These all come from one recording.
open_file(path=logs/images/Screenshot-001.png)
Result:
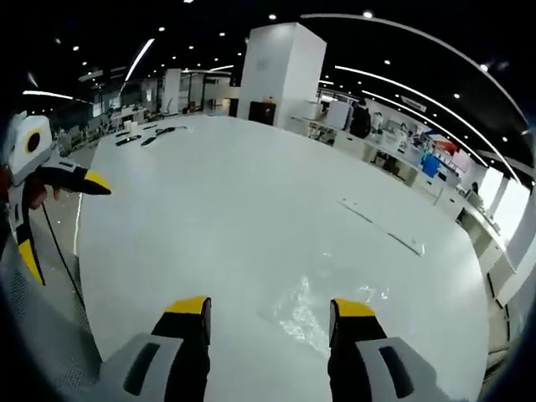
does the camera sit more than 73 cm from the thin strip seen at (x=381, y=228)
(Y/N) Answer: N
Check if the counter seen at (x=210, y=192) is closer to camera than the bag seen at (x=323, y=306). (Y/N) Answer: N
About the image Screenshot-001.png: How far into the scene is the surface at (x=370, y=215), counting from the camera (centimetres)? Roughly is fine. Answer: 44
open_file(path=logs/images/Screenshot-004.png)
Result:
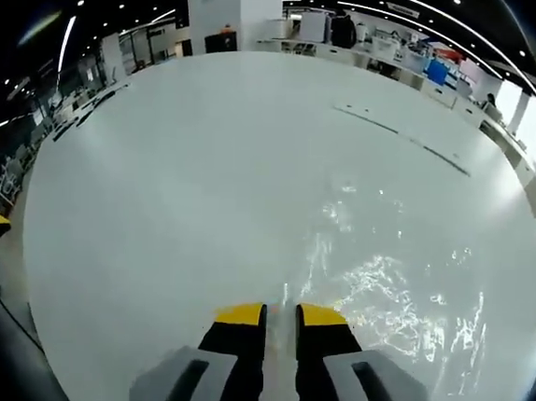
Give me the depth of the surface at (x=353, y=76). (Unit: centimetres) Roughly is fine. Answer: 56
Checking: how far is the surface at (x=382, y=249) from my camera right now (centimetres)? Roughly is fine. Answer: 15
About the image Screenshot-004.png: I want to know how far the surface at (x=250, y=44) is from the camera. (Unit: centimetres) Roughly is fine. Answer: 189
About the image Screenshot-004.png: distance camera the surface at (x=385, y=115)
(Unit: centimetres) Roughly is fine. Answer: 34
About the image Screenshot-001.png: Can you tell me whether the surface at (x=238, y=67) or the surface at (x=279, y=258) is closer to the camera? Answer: surface at (x=279, y=258)
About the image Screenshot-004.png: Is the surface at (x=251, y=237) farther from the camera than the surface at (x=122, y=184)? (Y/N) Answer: N
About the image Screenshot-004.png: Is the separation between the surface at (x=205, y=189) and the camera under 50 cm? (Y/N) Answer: Y
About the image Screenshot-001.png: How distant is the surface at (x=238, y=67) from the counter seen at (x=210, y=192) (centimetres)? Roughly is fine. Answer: 333
